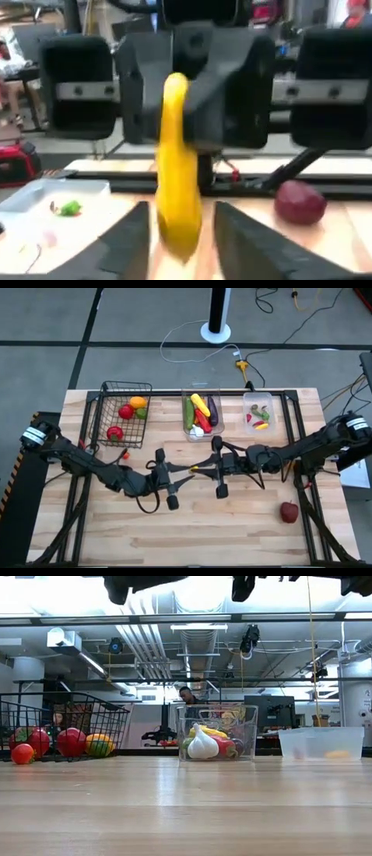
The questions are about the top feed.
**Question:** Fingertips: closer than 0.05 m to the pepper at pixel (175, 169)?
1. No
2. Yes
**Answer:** 2

